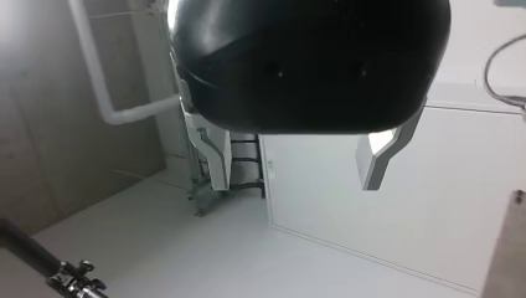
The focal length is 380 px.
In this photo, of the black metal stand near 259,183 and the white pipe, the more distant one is the black metal stand.
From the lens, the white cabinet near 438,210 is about 1.352 m away.
